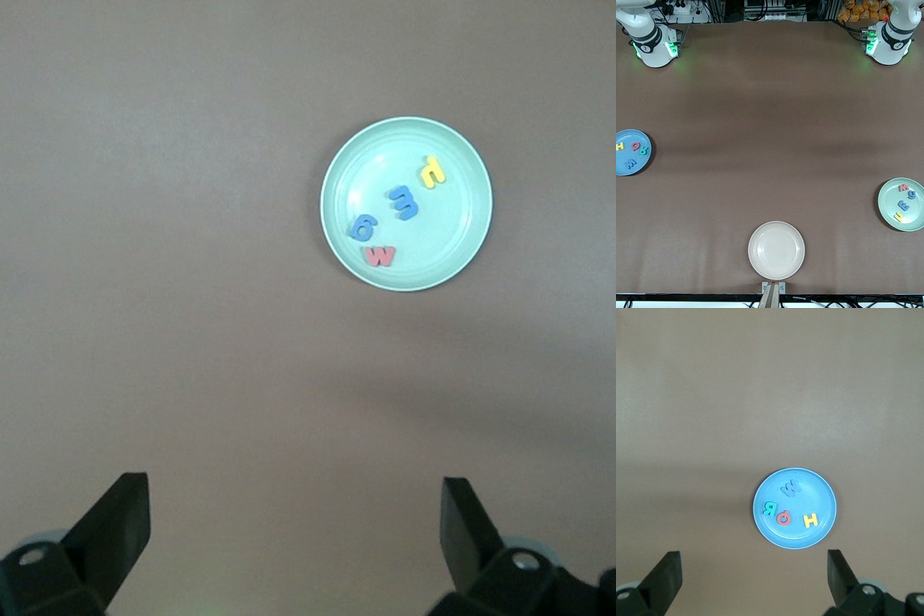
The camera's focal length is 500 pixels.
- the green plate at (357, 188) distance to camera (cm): 59.4
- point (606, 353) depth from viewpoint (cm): 61.5
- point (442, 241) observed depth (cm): 59.7
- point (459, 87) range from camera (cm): 57.7
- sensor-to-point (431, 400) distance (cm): 63.6
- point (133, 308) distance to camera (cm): 63.8
